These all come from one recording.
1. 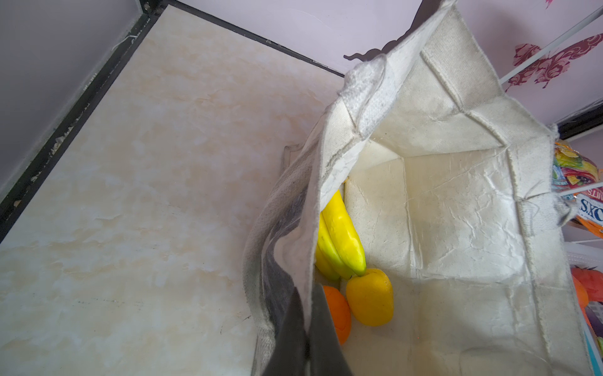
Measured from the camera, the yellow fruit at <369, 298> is 27 cm away.
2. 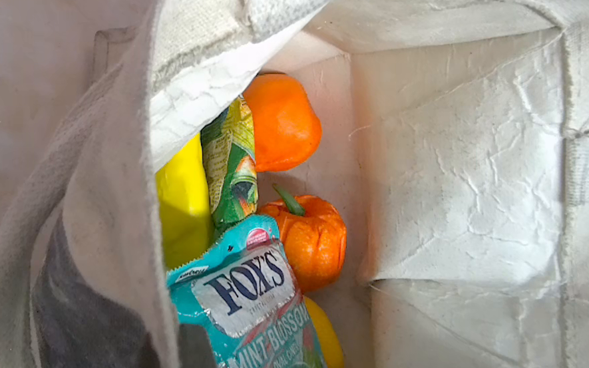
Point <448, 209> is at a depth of 32 cm.
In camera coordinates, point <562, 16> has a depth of 25 cm.
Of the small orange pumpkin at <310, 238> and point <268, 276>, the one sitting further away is the small orange pumpkin at <310, 238>.
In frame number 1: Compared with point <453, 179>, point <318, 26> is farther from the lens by 23 cm.
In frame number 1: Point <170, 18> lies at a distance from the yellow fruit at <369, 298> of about 62 cm.
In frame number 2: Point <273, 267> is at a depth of 29 cm.
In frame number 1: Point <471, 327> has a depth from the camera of 25 cm.
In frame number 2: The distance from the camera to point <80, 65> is 34 cm.
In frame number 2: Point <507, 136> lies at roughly 29 cm from the camera.
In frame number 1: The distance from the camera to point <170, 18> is 45 cm.
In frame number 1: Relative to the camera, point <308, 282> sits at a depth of 8 cm.
